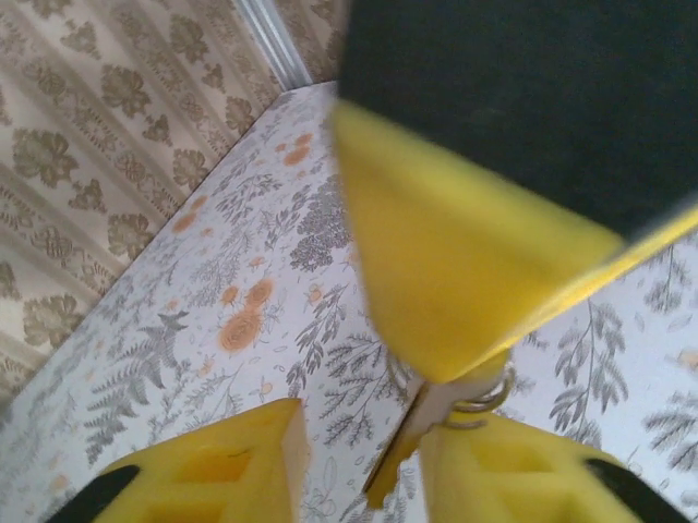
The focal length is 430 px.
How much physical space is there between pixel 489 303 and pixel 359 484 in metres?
0.243

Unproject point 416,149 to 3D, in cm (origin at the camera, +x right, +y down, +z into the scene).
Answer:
(0.6, -1.1, 4.3)

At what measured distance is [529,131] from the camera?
1.45 inches

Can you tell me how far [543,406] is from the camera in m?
0.237

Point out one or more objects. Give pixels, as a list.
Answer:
- key [407,437]

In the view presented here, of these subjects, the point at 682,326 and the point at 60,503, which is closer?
the point at 682,326

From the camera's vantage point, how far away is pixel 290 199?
1.666 ft

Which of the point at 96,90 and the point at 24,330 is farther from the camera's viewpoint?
the point at 96,90

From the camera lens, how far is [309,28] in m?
0.728

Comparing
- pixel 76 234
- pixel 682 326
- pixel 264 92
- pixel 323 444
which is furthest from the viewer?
pixel 264 92

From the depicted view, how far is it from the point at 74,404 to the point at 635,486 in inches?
19.40

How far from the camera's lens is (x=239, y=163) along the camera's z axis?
64.9 cm

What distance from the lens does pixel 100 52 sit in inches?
21.43

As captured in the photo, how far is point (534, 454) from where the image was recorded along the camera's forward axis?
0.221 feet

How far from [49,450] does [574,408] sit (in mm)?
441

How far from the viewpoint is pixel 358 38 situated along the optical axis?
0.047 meters

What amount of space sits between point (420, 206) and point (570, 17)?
0.020m

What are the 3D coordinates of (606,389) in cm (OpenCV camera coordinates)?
(13.8, 6.9, 22.9)
